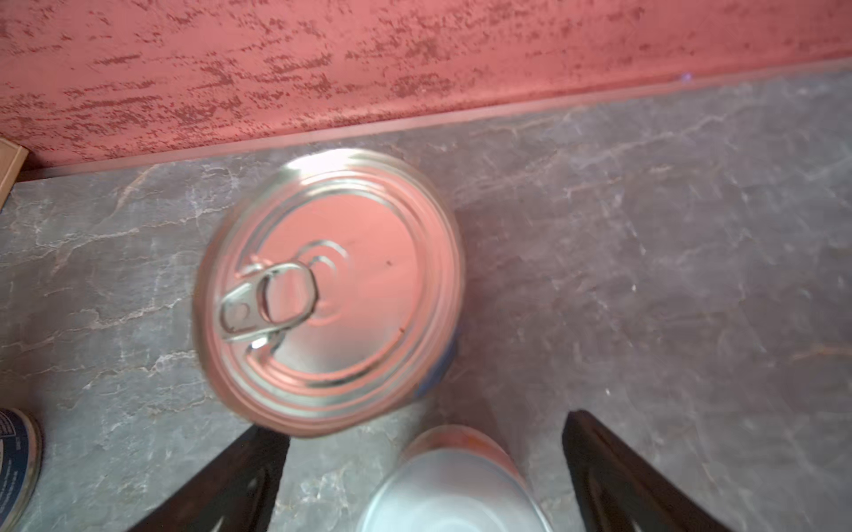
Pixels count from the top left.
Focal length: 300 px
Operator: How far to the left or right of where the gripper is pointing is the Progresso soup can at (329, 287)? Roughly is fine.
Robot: Left 3 centimeters
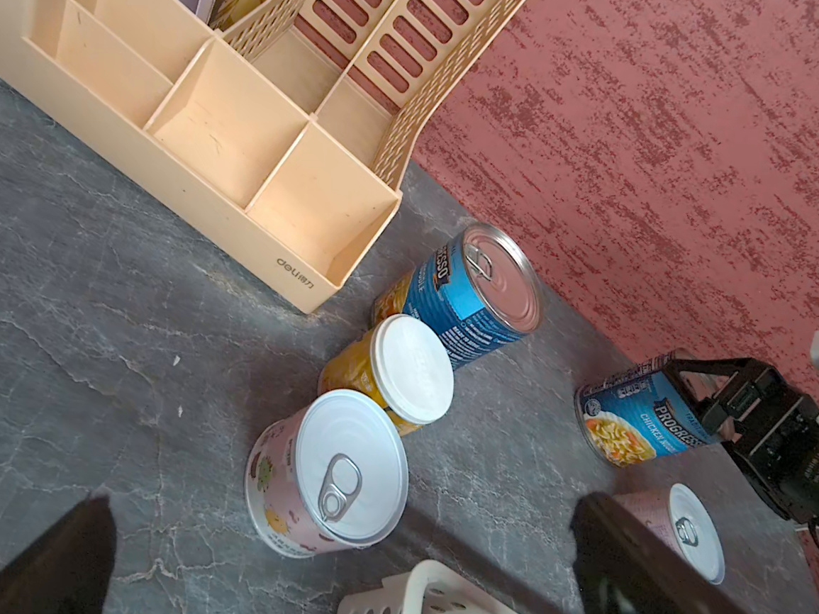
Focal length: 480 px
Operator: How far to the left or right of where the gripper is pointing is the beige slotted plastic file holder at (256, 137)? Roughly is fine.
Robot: Left 6 centimeters
